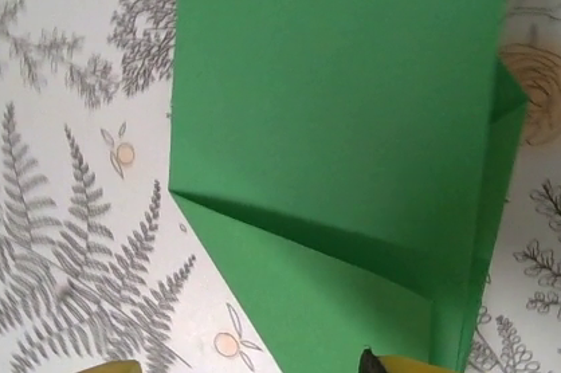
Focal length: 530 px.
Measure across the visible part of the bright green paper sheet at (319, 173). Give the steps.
True size ≈ 10.0 cm
Endpoints: (173, 167), (508, 181)
Size in pixels = √((508 − 173)² + (181 − 167)²) = 335 px
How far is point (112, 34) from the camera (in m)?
0.18
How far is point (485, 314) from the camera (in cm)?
14.3
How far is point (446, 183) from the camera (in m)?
0.13
